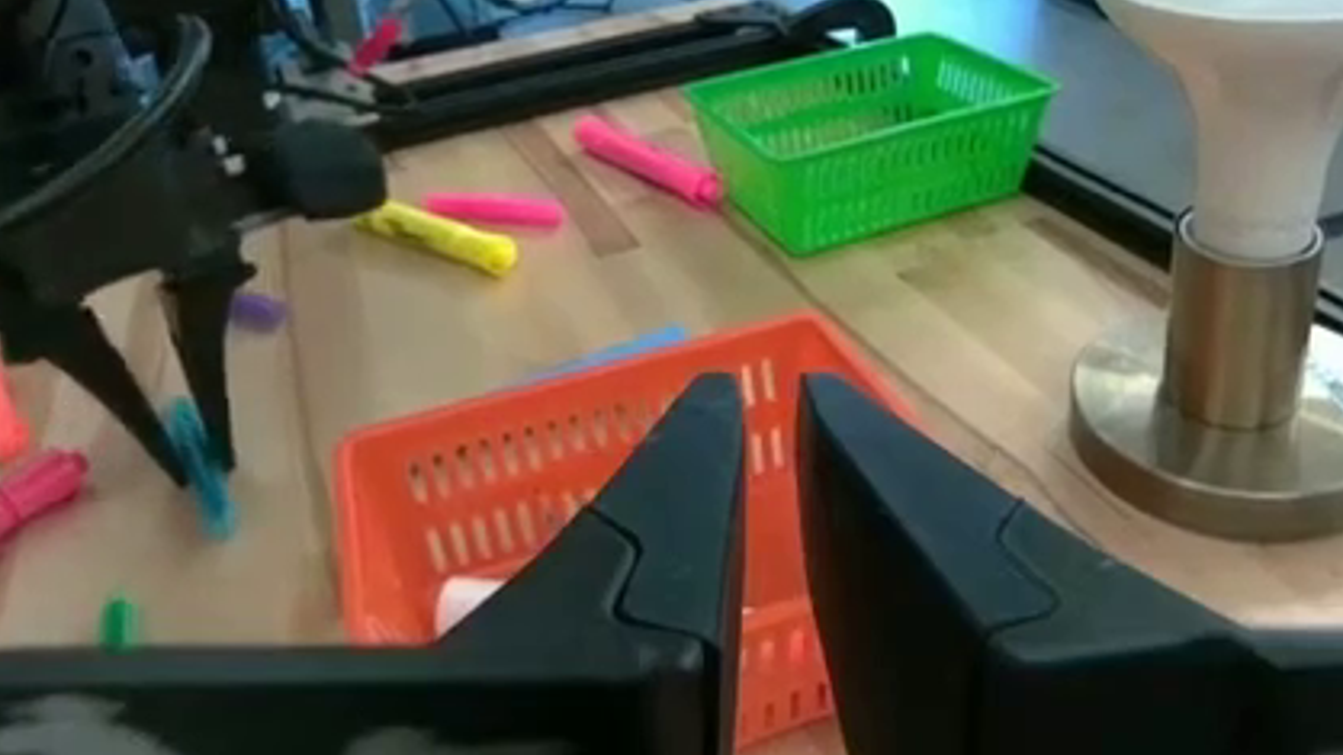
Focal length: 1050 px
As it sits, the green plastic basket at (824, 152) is 5.4 cm tall.
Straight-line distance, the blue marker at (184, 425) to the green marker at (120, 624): 8.5 cm.
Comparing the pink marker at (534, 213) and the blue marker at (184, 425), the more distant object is the pink marker.
